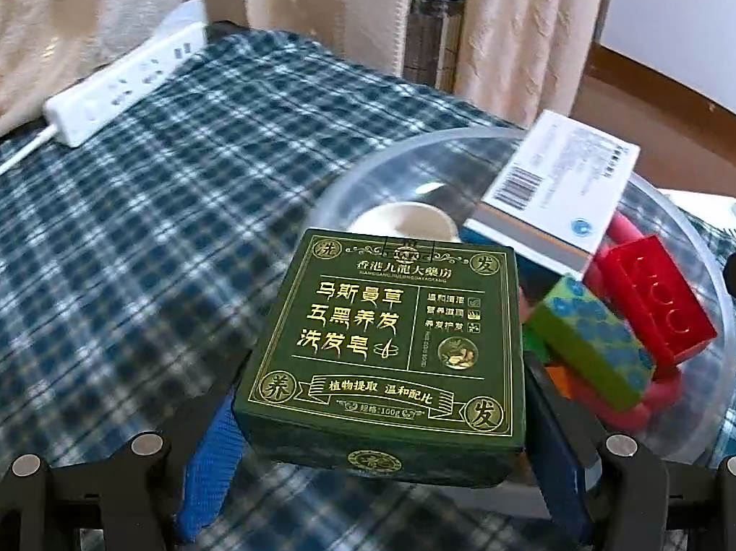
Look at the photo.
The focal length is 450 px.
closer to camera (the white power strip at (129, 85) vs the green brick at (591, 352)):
the green brick
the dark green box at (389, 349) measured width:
6.4 centimetres
